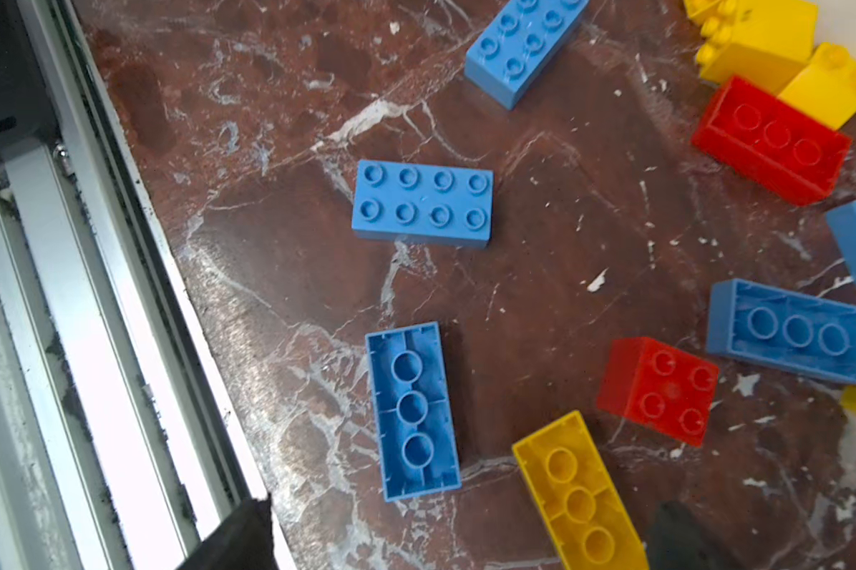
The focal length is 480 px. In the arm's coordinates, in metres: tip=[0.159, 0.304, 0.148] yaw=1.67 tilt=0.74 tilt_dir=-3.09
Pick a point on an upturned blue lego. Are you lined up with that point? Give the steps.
Upturned blue lego: pixel (412, 410)
Spot straight below the gripper: (447, 449)
Offset right in the picture ≈ -0.016 m
Offset up in the picture ≈ 0.016 m
Picture right, in the arm's axes = (cos(yaw), sin(yaw)) = (cos(1.67), sin(1.67)) = (-0.099, 0.995)
Picture up, in the arm's axes = (-sin(yaw), cos(yaw)) = (-0.995, -0.099)
Move = offset right * picture right + offset up * picture up = -0.016 * (-0.099, 0.995) + 0.016 * (-0.995, -0.099) = (-0.014, -0.018) m
New position = tip + move = (0.159, 0.304) + (-0.014, -0.018) = (0.145, 0.286) m
Length of the move = sqrt((-0.014)^2 + (-0.018)^2) = 0.023 m
Lined up (within 0.02 m)? 0.023 >= 0.02, so no
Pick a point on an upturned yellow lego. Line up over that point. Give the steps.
Upturned yellow lego: pixel (577, 508)
Spot straight below the gripper: (447, 449)
Offset right in the picture ≈ 0.054 m
Offset up in the picture ≈ -0.020 m
Picture right, in the arm's axes = (cos(yaw), sin(yaw)) = (cos(1.67), sin(1.67)) = (-0.099, 0.995)
Picture up, in the arm's axes = (-sin(yaw), cos(yaw)) = (-0.995, -0.099)
Move = offset right * picture right + offset up * picture up = 0.054 * (-0.099, 0.995) + (-0.020) * (-0.995, -0.099) = (0.015, 0.056) m
New position = tip + move = (0.159, 0.304) + (0.015, 0.056) = (0.174, 0.360) m
Length of the move = sqrt(0.015^2 + 0.056^2) = 0.058 m
Lined up before the move (within 0.02 m)? 0.058 >= 0.02, so no
